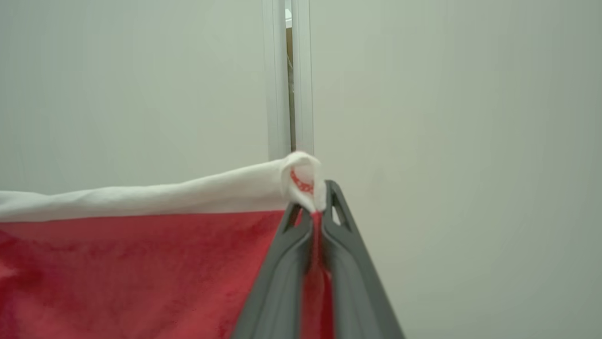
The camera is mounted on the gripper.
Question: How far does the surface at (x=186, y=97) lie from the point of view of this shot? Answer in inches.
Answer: Around 23.4 inches.

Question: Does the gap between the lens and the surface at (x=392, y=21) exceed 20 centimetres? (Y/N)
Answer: Y

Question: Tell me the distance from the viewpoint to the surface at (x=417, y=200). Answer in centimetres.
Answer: Its depth is about 45.5 centimetres.

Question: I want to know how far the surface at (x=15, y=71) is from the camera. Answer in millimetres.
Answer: Looks like 735 millimetres.

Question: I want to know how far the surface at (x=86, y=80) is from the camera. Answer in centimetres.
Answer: Somewhere near 66.9 centimetres.

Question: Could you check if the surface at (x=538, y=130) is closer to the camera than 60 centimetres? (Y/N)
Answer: Y

